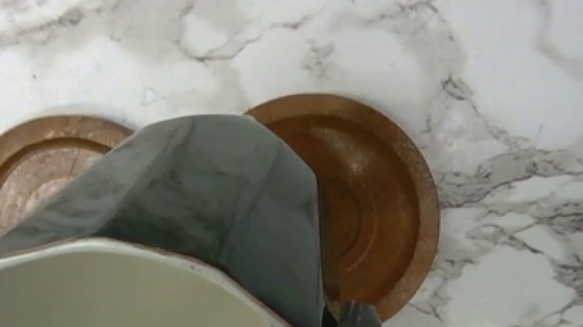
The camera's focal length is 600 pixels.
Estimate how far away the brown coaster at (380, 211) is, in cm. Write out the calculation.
Actual size ≈ 9.8 cm
Opposite edges: (319, 95), (406, 302)
Size in pixels = √((406 − 319)² + (302 − 95)²) = 225 px
Distance = focal length × actual size / size in pixels = 600 × 9.8 / 225 = 26.1 cm
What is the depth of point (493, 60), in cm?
25.9
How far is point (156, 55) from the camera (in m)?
0.268
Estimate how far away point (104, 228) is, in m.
0.107
